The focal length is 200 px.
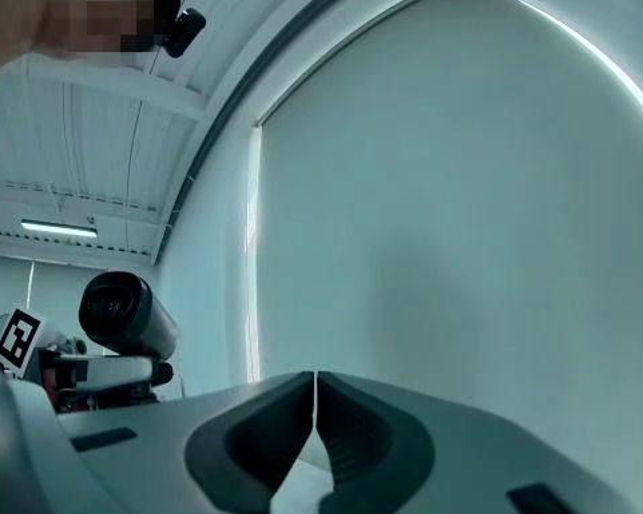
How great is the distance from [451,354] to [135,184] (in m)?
3.125

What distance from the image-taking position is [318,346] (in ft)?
2.145

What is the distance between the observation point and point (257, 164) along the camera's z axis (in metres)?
1.184

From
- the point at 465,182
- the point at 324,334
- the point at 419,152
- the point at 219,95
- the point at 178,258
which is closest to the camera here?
the point at 465,182

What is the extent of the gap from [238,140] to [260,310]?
1064mm

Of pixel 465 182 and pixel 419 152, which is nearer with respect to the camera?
pixel 465 182

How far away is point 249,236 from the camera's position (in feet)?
3.312

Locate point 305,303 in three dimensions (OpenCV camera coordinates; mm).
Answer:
(-59, 173, 729)

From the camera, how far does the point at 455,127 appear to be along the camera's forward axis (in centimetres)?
46.8

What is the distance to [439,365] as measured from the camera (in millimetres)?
409

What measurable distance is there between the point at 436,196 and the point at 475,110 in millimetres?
300

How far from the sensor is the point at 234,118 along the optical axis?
126.7cm

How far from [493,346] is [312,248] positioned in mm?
625

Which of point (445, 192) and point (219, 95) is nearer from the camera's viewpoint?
point (445, 192)

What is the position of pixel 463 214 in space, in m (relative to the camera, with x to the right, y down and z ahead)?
(0.346, -0.107, 0.438)

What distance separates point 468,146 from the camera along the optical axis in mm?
441

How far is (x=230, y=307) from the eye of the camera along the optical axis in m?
0.822
